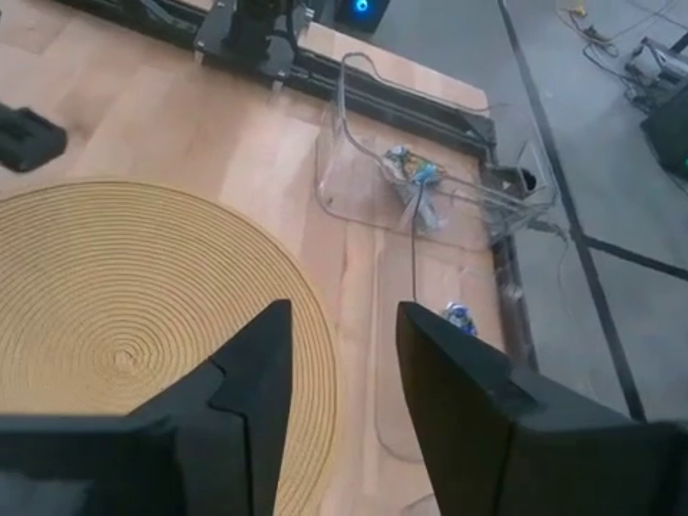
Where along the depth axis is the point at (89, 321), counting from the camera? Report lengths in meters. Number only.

0.345

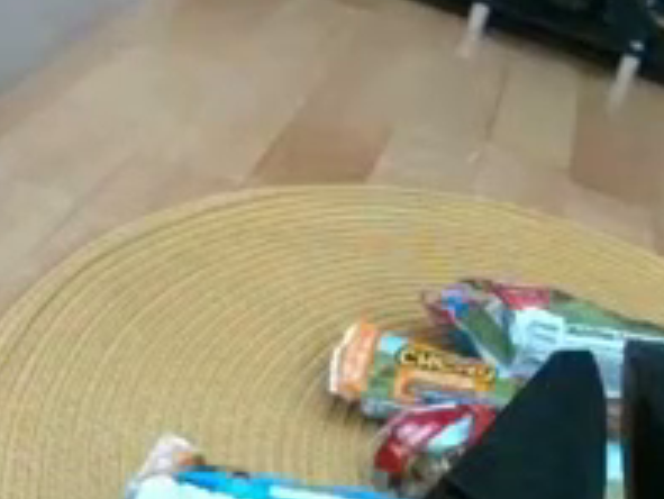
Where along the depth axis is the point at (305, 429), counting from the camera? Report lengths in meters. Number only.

0.362

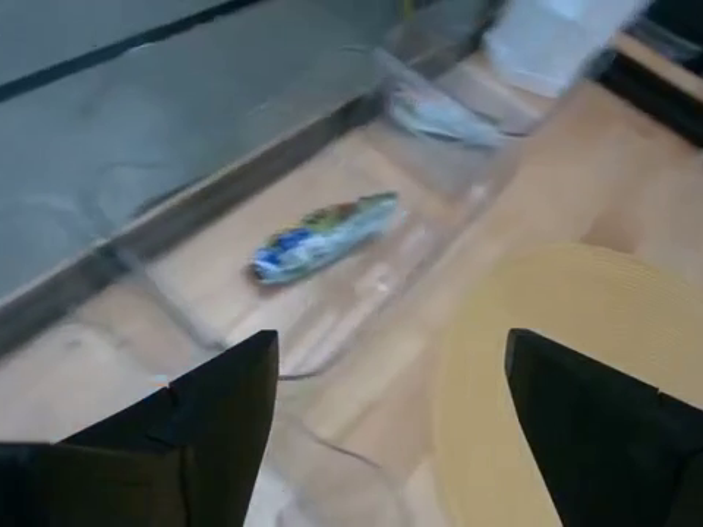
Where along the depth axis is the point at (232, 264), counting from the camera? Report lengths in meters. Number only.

0.377

